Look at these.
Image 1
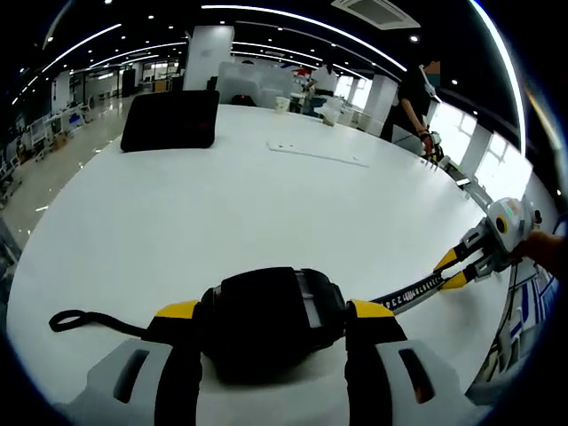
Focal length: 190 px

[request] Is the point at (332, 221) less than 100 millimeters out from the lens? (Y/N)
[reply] N
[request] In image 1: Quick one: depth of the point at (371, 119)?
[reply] 4402 millimeters
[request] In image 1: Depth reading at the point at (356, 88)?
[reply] 4843 millimeters
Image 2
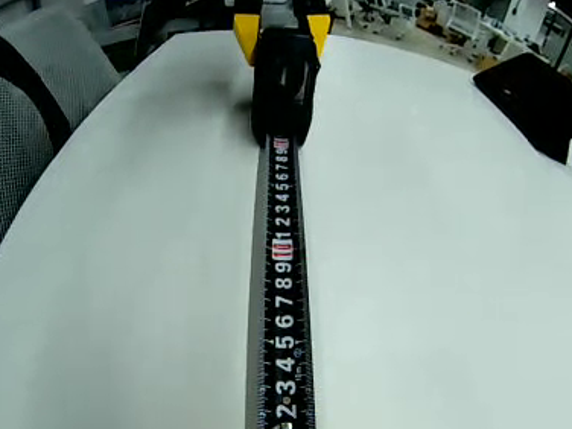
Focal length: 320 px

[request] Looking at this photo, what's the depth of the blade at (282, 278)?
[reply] 150 millimeters
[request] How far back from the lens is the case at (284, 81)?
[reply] 219 millimeters
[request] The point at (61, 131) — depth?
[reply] 245 millimeters
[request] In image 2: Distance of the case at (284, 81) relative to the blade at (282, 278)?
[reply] 145 millimeters
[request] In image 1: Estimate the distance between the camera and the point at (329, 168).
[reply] 413 millimeters
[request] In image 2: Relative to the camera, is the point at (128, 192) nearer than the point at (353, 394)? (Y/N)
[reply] N
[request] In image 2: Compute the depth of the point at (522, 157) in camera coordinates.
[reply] 309 millimeters
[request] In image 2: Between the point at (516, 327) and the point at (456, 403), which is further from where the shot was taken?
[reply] the point at (516, 327)
